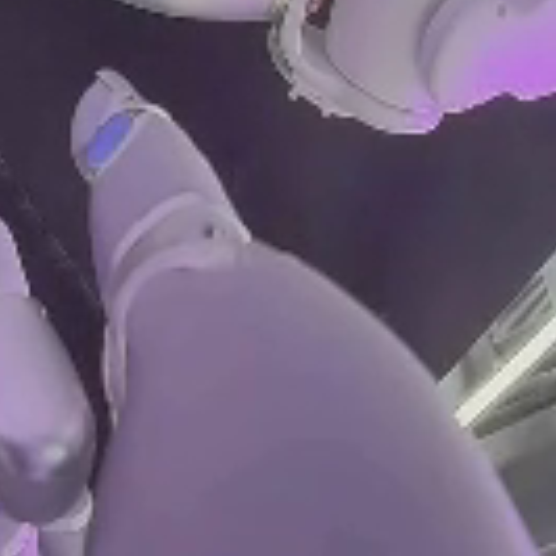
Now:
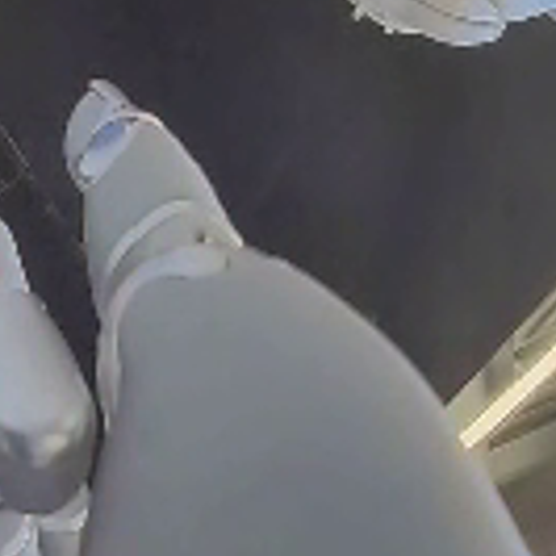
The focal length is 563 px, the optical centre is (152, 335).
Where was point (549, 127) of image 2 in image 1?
[524, 123]
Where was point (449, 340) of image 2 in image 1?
[427, 333]
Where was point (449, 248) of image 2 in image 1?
[423, 243]
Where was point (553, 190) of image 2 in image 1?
[528, 185]
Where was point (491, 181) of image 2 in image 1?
[465, 176]
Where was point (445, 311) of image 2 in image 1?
[419, 305]
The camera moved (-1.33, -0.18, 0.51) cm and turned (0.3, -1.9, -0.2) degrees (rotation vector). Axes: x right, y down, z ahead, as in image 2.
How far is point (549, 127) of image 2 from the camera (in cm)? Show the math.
Match in image 1: (524, 123)
Lens distortion: too large to triangulate
Depth by eye ≈ 104.6 cm
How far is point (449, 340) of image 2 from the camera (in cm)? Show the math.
Match in image 1: (427, 333)
Lens distortion: too large to triangulate
Depth by eye ≈ 121.8 cm
